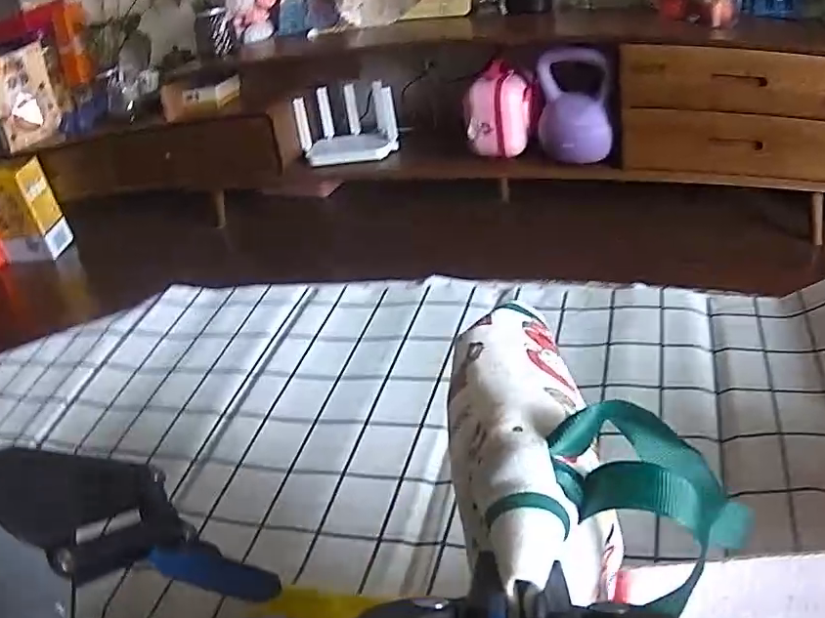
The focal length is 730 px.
**narrower than 0.09 m, the pink case?**
no

